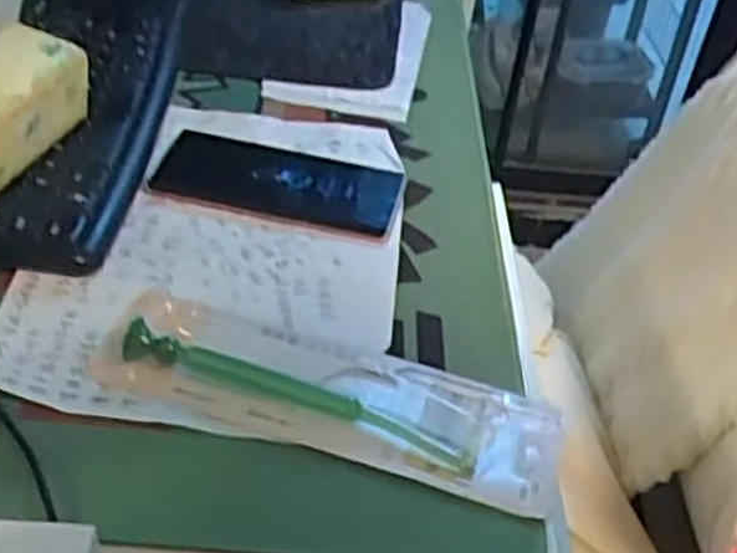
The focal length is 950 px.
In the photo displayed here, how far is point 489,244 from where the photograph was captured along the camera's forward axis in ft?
1.992

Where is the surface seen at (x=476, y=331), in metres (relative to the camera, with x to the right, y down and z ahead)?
(0.062, 0.032, 0.548)

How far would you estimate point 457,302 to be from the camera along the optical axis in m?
0.554

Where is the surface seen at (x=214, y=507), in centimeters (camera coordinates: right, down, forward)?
(-6.9, 10.3, 42.0)

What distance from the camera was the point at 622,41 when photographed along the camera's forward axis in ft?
6.635

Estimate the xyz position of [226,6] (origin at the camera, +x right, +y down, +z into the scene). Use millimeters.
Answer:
(-121, -230, 811)

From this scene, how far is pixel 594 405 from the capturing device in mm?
760

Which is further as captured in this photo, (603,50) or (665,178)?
(603,50)

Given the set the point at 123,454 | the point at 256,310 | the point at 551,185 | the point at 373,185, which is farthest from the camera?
the point at 551,185

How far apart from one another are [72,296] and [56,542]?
177 millimetres

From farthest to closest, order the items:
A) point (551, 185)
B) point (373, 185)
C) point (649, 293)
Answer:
point (551, 185) > point (649, 293) > point (373, 185)

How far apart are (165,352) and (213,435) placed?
0.167 feet

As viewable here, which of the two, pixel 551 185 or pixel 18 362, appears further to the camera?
pixel 551 185

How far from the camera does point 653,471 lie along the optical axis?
694 millimetres

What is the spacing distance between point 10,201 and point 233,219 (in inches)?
5.10

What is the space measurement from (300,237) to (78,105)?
0.164 metres

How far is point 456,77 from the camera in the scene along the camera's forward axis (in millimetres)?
807

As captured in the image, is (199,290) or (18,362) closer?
(18,362)

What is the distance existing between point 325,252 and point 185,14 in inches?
12.16

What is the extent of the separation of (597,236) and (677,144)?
13.0 cm

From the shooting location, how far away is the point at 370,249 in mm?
576

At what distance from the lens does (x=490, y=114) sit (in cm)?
189.6

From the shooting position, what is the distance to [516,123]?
197.7 centimetres
